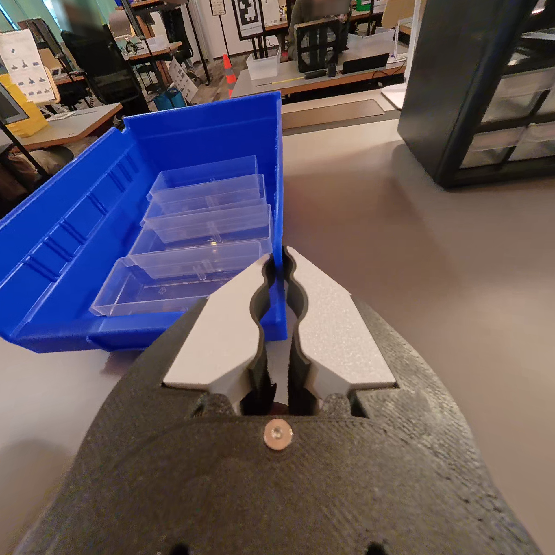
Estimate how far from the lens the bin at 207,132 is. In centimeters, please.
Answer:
The bin at 207,132 sits about 32.5 cm away.
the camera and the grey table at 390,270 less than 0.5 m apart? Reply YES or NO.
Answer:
YES
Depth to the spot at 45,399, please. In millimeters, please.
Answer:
191 mm or so.
